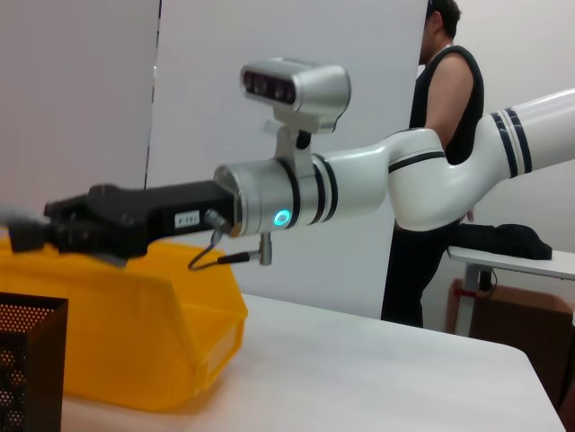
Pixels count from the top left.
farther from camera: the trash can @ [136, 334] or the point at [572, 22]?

The point at [572, 22].

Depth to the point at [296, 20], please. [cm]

Roughly 81.6 centimeters.

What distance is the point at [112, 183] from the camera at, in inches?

Roughly 31.3 inches.

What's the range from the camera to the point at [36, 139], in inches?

Roughly 24.8 inches.

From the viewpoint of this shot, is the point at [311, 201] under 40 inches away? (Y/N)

Y.

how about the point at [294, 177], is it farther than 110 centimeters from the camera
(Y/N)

N.

